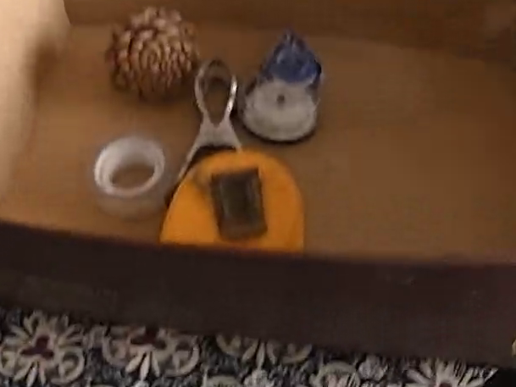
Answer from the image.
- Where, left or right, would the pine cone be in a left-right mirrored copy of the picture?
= right
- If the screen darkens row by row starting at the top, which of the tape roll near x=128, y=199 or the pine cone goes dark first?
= the pine cone
